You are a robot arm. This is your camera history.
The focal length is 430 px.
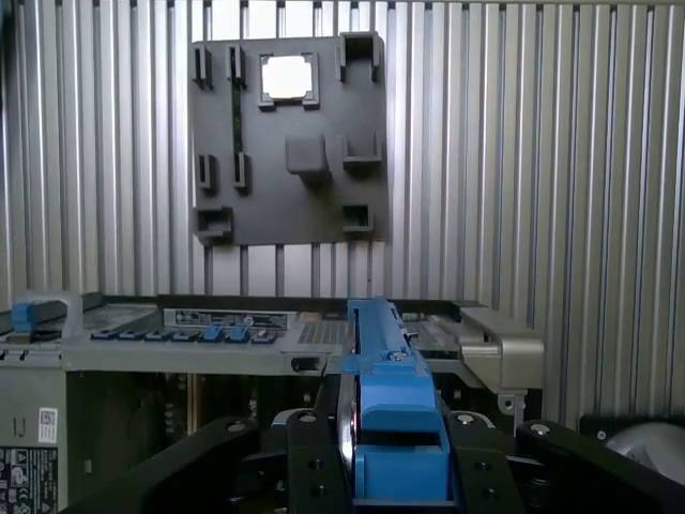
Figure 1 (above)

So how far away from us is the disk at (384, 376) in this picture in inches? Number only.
4.7
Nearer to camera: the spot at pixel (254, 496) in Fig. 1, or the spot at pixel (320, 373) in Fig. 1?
spot at pixel (254, 496) in Fig. 1
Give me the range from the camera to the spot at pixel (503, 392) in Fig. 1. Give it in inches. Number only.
11.9
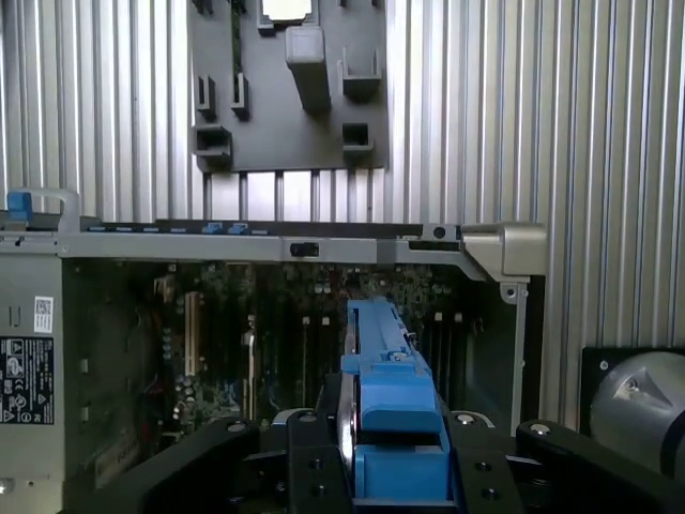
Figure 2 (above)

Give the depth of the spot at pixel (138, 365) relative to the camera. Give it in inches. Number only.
16.4
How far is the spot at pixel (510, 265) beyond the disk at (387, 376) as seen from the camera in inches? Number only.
7.0
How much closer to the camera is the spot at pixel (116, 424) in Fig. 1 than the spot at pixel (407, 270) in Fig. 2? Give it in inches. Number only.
2.9
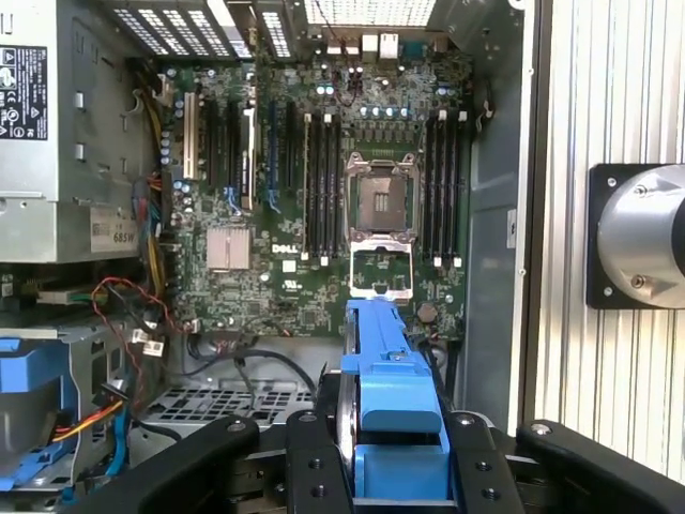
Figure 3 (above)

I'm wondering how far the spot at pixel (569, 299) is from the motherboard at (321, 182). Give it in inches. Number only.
12.2
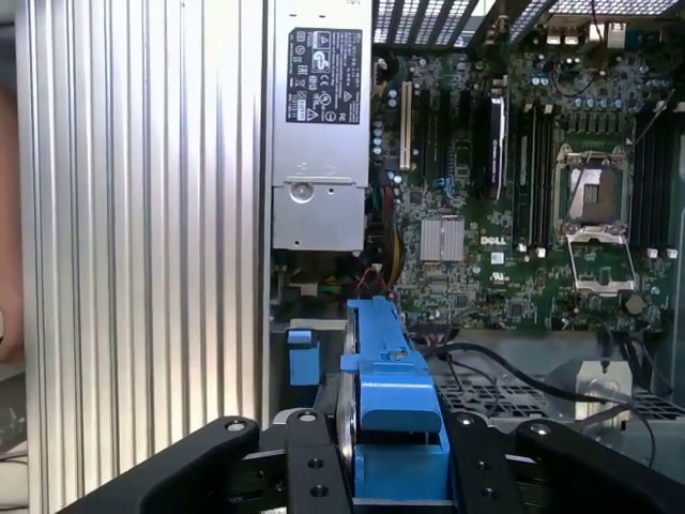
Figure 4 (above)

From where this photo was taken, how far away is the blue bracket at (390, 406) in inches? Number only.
3.8
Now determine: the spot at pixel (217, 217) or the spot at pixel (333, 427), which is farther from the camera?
spot at pixel (217, 217)
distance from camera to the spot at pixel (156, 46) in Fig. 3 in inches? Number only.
16.1
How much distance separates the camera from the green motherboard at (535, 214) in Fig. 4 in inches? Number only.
17.2
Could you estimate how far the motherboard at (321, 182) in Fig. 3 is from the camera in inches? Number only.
17.4
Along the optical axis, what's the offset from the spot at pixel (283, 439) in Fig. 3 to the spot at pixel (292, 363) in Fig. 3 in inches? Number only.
13.8
